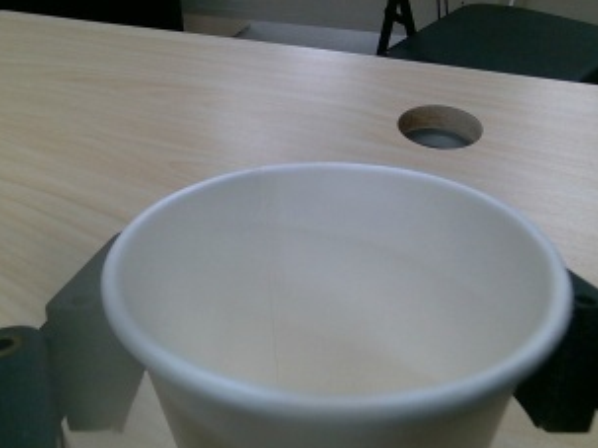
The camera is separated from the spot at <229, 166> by 24.7 cm.
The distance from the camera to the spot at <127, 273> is 7.0 cm.
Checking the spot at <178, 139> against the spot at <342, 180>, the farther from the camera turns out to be the spot at <178, 139>.
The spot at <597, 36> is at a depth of 86.5 cm.
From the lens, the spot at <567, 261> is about 18.9 cm away.
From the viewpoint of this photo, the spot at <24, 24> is 45.1 cm away.
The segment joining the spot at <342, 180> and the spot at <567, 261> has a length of 14.1 cm.
